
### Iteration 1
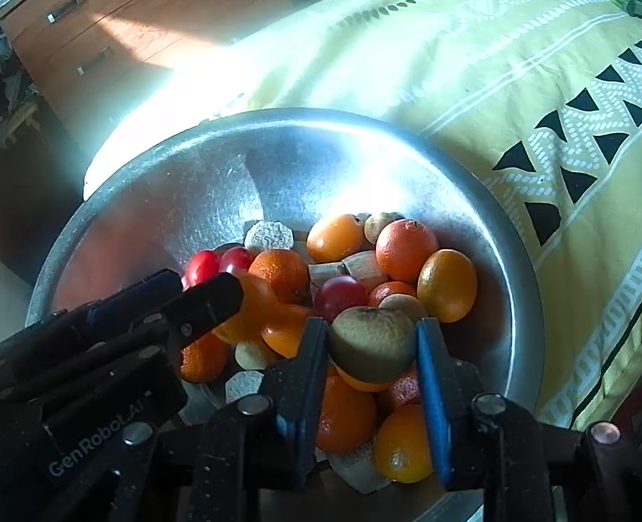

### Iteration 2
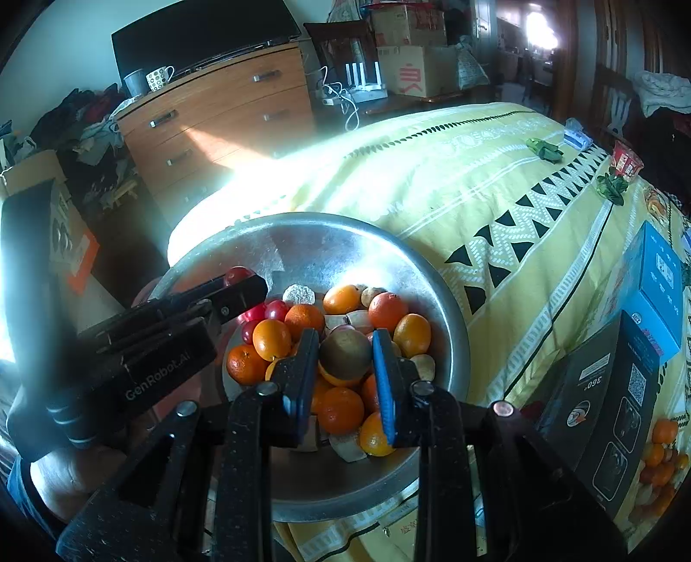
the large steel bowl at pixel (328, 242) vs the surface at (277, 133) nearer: The large steel bowl at pixel (328, 242).
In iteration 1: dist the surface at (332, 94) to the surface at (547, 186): 9.2 inches.
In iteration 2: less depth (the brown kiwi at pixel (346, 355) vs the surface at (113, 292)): The brown kiwi at pixel (346, 355).
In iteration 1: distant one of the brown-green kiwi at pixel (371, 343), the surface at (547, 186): The surface at (547, 186).
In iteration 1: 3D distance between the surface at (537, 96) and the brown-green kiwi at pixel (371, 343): 13.5 inches.
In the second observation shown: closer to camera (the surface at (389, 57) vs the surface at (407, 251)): The surface at (407, 251).
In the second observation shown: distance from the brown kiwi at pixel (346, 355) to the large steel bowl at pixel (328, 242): 7.9 inches.
